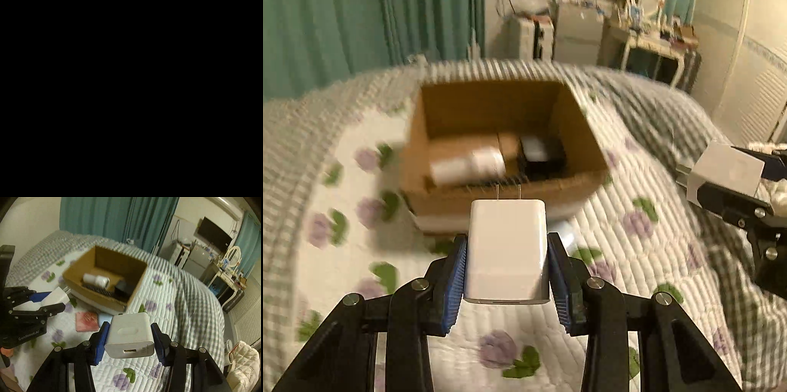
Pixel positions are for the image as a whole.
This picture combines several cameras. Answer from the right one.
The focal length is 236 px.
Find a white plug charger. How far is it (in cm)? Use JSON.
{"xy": [508, 255], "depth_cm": 10.3}
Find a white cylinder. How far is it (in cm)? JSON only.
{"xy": [469, 166], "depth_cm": 31.0}
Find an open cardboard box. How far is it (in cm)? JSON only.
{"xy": [576, 133], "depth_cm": 31.0}
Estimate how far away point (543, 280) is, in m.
0.10
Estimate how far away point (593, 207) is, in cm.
33.4
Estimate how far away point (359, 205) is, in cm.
28.3
